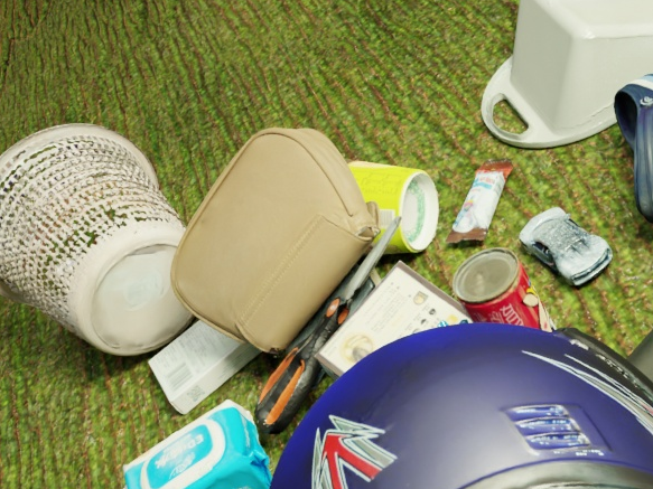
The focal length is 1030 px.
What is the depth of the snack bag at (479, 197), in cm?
100.1
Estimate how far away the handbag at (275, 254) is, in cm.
94.9
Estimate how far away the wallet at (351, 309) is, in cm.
97.2
